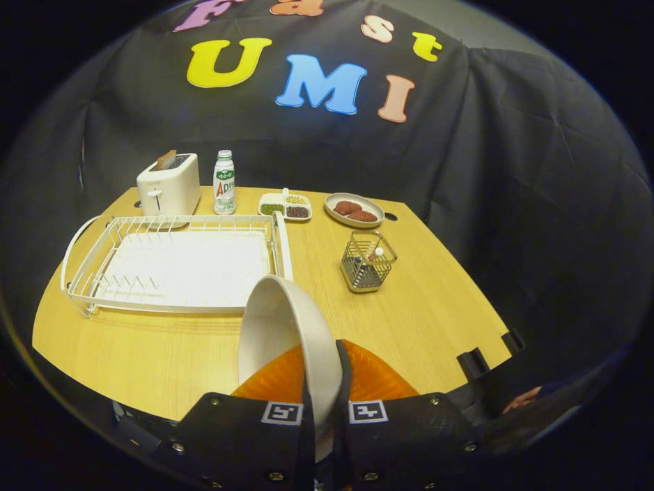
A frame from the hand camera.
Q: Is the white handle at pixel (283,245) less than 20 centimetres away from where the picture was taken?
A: No
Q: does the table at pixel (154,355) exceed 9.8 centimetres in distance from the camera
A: Yes
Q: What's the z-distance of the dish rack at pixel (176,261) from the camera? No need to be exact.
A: 39 centimetres
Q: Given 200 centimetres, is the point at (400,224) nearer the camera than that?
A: Yes
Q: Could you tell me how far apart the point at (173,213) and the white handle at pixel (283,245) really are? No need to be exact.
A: 33 centimetres
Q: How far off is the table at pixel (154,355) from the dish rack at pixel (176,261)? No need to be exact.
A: 23 centimetres
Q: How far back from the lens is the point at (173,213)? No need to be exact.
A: 44 centimetres
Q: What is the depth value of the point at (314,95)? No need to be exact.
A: 64 centimetres
